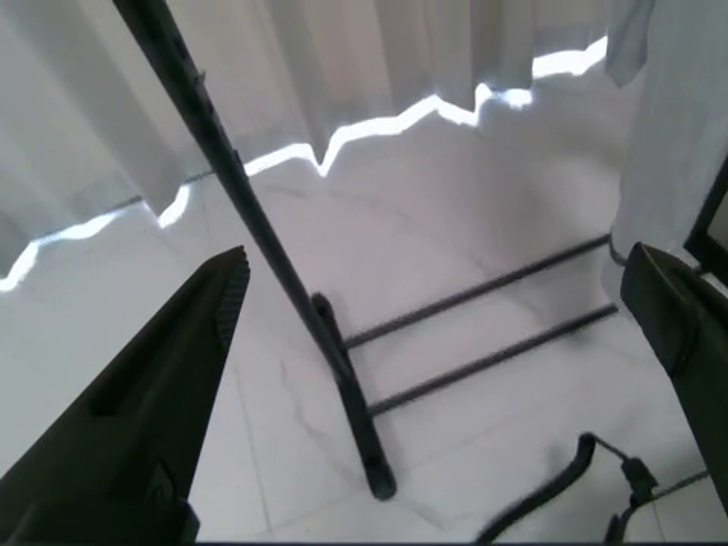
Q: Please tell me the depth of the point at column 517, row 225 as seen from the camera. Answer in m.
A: 1.02
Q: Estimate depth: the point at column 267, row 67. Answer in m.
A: 1.12
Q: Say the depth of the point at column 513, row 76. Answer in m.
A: 1.26
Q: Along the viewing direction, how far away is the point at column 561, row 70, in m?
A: 1.31
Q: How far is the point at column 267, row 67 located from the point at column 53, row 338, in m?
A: 0.75
